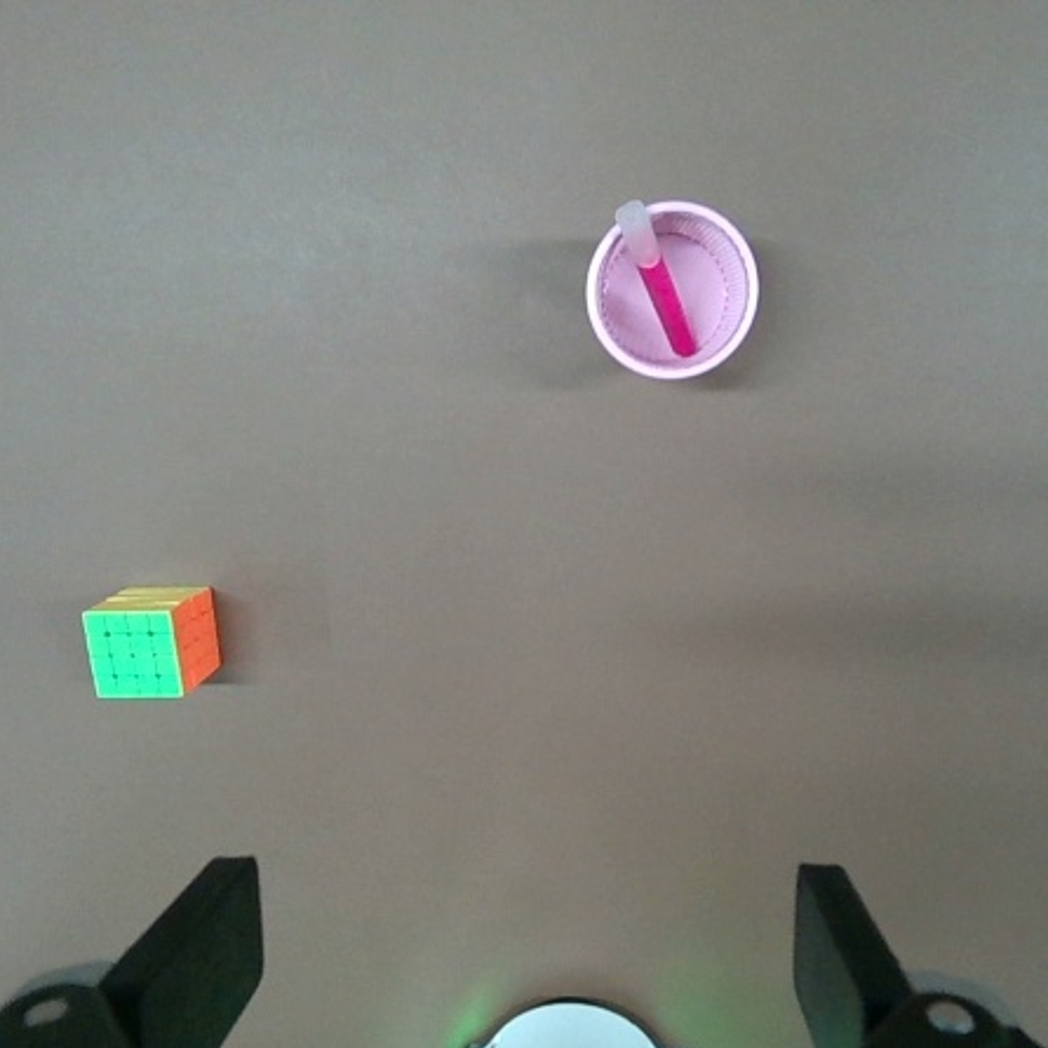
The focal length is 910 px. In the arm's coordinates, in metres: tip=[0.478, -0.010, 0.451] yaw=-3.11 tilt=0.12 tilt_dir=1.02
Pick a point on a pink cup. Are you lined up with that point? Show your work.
Pink cup: pixel (748, 283)
Going straight down, the gripper lands at: (614, 538)
Offset right in the picture ≈ 0.076 m
Offset up in the picture ≈ 0.151 m
Picture right, in the arm's axes = (cos(yaw), sin(yaw)) = (cos(-3.11), sin(-3.11)) = (-1.000, -0.032)
Picture up, in the arm's axes = (-sin(yaw), cos(yaw)) = (0.032, -1.000)
Move = offset right × picture right + offset up × picture up = 0.076 × (-1.000, -0.032) + 0.151 × (0.032, -1.000) = (-0.071, -0.153) m
Target = tip + move = (0.478, -0.010) + (-0.071, -0.153) = (0.407, -0.163) m
Distance to move = √((-0.071)² + (-0.153)²) = 0.169 m
Lined up (within 0.02 m)? 0.169 ≥ 0.02, so no
